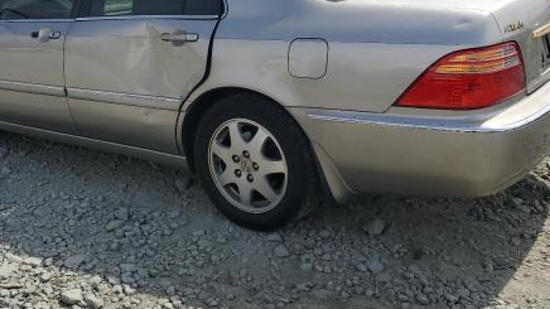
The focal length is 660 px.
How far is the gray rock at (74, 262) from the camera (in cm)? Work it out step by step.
Edges: (63, 264), (86, 259)
True size ≈ 12.0 cm
Size in pixels = sqrt((86 - 63)^2 + (264 - 259)^2) = 24 px
Depth = focal length * true size / size in pixels = 660 * 12.0 / 24 = 330.0 cm
